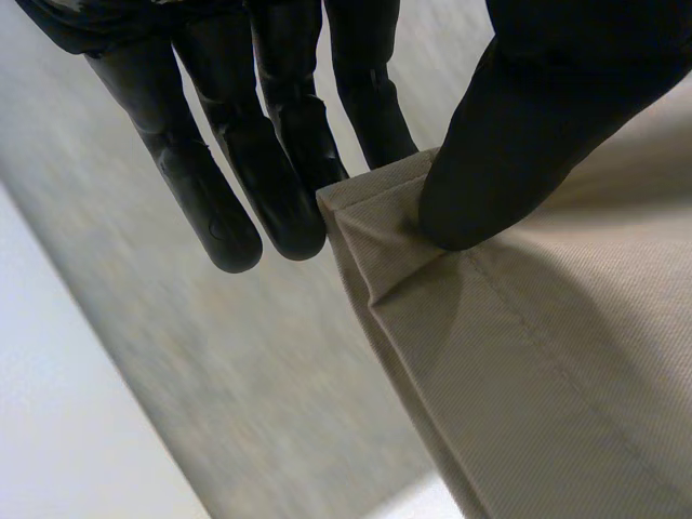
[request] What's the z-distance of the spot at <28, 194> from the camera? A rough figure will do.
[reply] 0.65 m
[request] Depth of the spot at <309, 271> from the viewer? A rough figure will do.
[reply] 0.66 m
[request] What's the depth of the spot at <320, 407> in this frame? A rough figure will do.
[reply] 0.66 m
